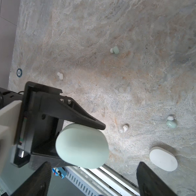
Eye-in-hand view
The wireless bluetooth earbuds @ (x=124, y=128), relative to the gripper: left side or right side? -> right
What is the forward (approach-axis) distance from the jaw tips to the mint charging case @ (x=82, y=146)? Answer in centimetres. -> ~2.4 cm
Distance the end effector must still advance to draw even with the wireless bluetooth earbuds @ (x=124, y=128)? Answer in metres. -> ~0.190 m
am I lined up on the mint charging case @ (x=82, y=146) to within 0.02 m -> yes
